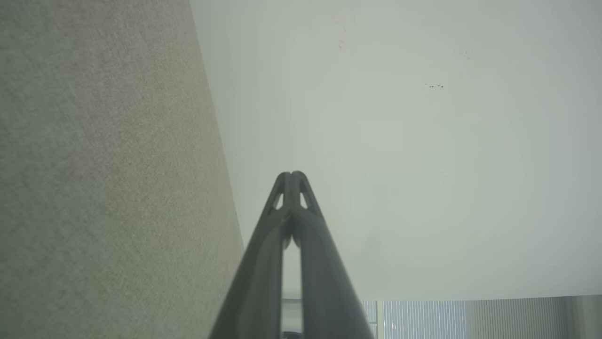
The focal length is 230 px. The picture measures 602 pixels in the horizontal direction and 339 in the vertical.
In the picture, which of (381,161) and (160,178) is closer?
(160,178)

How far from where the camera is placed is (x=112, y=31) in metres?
0.160

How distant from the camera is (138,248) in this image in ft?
0.622

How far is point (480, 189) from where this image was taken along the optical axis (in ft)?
2.280

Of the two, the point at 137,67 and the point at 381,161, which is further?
the point at 381,161

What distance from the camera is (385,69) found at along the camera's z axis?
556 mm

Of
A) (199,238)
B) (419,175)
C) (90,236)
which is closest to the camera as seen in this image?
(90,236)

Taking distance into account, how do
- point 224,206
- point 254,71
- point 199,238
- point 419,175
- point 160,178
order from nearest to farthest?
point 160,178
point 199,238
point 224,206
point 254,71
point 419,175

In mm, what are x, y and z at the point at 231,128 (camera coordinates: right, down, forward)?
(-194, -92, 647)

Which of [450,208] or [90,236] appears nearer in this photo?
[90,236]

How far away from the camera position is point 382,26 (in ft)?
1.652

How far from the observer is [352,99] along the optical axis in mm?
599

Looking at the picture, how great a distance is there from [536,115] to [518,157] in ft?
0.420

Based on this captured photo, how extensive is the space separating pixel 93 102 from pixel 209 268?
10.55 inches

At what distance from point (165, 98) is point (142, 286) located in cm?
17.7

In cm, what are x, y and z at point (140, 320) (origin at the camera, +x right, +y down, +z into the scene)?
(-14.1, 14.1, 19.2)

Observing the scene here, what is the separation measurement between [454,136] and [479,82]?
14.6cm

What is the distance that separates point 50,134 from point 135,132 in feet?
0.217

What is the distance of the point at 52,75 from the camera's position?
0.395ft

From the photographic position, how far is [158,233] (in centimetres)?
21.5

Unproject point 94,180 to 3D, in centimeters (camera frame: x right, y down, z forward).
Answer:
(-13.9, 1.3, 14.9)

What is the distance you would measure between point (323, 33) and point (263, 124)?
27.3cm

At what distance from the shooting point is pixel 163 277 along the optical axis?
22.4cm
